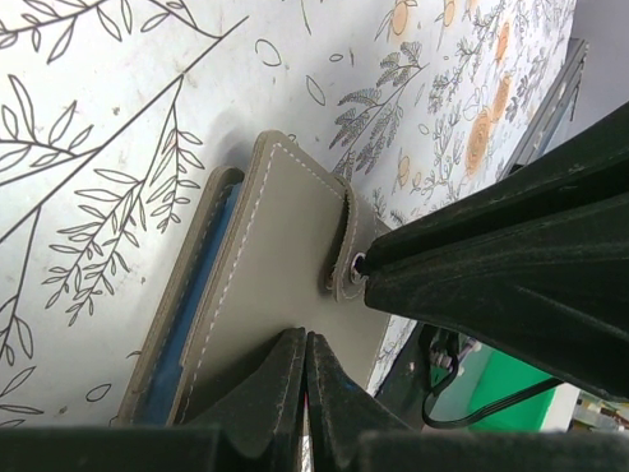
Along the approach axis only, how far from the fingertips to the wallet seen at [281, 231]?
0.009 meters
